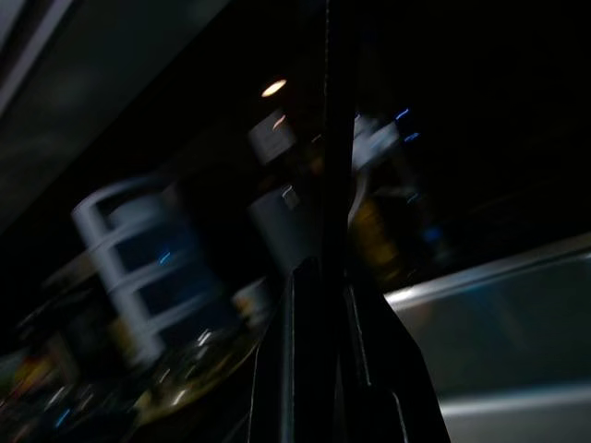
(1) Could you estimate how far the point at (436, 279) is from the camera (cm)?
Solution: Around 60.5 cm.
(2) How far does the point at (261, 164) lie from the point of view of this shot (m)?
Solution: The point at (261, 164) sits about 0.879 m away.
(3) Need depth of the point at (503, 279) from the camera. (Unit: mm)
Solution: About 540 mm.
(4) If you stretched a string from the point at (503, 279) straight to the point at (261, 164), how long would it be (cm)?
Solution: 55.5 cm or so.
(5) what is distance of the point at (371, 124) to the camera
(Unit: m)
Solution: That's 0.499 m.
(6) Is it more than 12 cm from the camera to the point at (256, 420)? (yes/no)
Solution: No.
